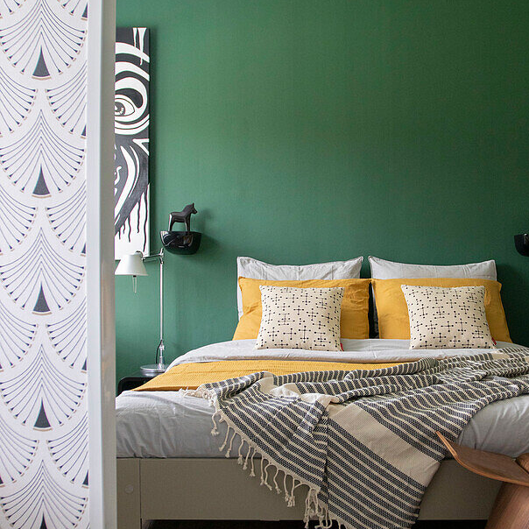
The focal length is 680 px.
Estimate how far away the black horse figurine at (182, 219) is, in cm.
416.4
